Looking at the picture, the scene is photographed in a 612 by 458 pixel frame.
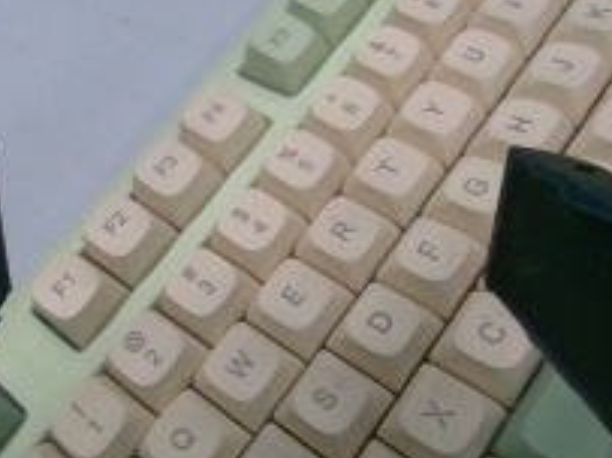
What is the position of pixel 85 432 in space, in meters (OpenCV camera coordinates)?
(-0.046, 0.043, 0.131)

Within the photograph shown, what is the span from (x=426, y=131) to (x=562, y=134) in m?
0.029

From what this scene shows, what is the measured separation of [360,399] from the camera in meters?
0.129

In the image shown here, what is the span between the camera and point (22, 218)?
0.214 metres

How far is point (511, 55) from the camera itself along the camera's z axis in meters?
0.166

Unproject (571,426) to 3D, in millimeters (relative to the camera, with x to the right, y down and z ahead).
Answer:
(46, 35, 121)

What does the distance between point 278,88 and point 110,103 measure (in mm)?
87

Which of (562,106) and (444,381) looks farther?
(562,106)

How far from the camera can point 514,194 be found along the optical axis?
0.099m

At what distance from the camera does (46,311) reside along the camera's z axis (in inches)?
5.77

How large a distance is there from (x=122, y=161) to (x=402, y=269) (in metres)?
0.117

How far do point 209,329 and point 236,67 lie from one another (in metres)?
0.080

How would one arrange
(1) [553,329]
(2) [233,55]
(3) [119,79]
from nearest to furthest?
1. (1) [553,329]
2. (2) [233,55]
3. (3) [119,79]

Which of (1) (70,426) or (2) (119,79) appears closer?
(1) (70,426)

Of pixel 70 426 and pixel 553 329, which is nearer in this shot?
pixel 553 329

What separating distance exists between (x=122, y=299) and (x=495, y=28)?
114 millimetres

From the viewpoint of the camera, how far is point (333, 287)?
143mm

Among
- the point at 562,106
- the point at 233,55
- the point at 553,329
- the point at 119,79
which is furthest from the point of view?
the point at 119,79

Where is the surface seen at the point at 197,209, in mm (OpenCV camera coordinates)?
(-27, -5, 161)

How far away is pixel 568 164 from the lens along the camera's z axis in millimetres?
97

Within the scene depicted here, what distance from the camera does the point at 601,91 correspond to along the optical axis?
16.1 cm

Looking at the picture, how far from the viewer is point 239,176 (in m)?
0.165

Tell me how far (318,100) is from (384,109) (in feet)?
0.053
